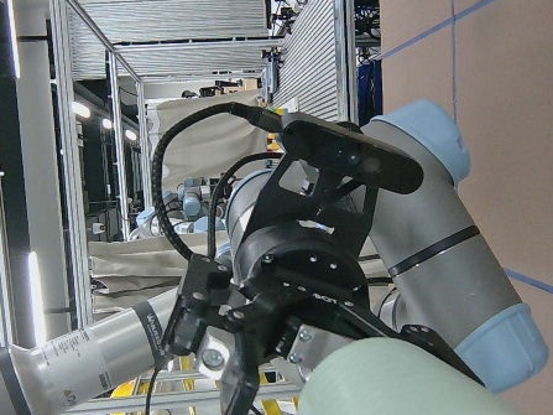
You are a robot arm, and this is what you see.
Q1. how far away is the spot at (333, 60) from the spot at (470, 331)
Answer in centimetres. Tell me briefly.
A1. Best guess: 175.5 cm.

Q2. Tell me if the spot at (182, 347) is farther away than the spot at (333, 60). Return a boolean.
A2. False

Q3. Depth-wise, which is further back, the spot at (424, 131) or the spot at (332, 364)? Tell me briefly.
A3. That would be the spot at (424, 131).

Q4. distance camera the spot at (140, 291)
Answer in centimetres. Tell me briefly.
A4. 188.2 cm or so.

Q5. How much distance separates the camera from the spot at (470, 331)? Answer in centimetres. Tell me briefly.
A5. 41.2 cm or so.

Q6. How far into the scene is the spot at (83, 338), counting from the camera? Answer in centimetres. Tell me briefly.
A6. Close to 61.6 cm.

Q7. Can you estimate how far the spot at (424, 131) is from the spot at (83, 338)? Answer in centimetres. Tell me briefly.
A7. Roughly 41.7 cm in a straight line.

